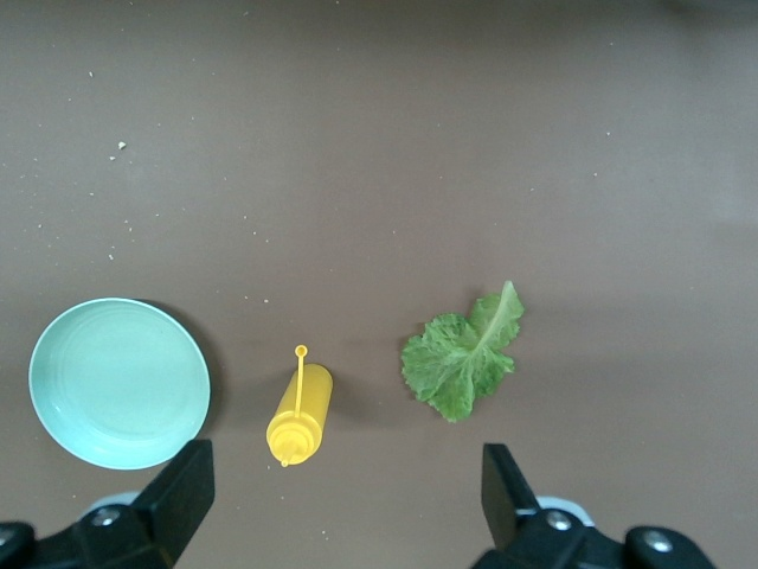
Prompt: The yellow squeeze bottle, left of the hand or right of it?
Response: left

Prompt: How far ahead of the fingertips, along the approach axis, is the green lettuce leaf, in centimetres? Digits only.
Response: 34.9

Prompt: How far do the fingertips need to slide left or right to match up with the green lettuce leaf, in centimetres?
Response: 9.9 to the right

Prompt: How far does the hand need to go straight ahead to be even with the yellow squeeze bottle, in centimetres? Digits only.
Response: 21.4

